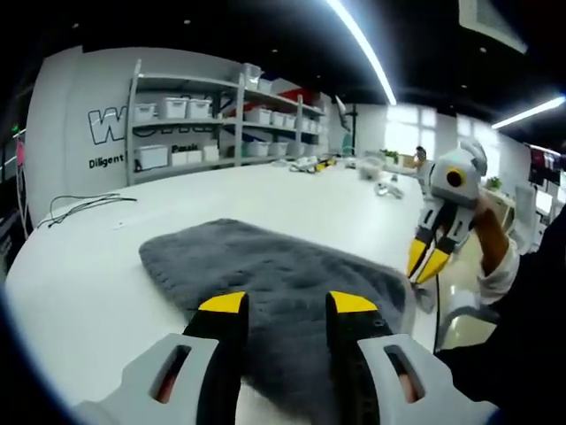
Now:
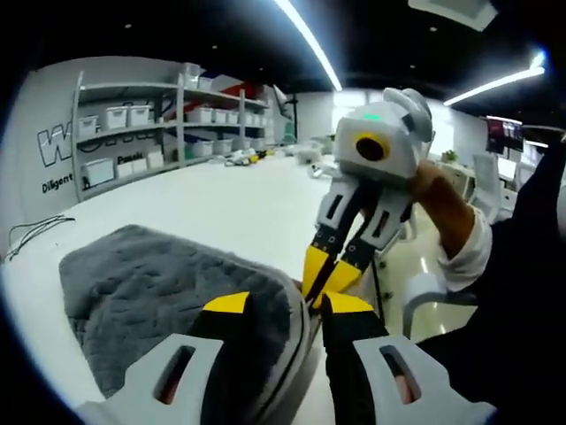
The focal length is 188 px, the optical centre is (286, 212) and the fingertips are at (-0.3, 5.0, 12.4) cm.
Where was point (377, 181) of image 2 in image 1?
[454, 202]
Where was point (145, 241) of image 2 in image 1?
[258, 238]
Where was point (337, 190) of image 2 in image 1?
[429, 207]
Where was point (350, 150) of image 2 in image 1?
[443, 179]
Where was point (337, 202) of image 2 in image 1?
[429, 214]
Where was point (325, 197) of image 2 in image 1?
[422, 210]
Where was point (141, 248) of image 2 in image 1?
[258, 244]
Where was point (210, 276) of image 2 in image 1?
[340, 273]
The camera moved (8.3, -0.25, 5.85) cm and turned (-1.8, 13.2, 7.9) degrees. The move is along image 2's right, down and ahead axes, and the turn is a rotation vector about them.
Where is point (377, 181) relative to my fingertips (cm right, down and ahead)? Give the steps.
Match in image 1: (454, 202)
Lens distortion: too large to triangulate
Depth: about 15.7 cm
Right of the camera: about 8.4 cm
Down from the camera: about -2.8 cm
From the fingertips = (right, down, depth) - fingertips = (8.4, -2.8, 15.7) - (-0.3, 5.0, 12.4) = (8.7, -7.8, 3.3) cm
Would closing now pinch that exact spot? no
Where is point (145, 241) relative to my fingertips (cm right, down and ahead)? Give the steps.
Match in image 1: (258, 238)
Lens distortion: too large to triangulate
Depth: about 19.2 cm
Right of the camera: about -18.3 cm
Down from the camera: about 3.8 cm
From the fingertips = (right, down, depth) - fingertips = (-18.3, 3.8, 19.2) - (-0.3, 5.0, 12.4) = (-18.0, -1.2, 6.8) cm
Would closing now pinch that exact spot? no
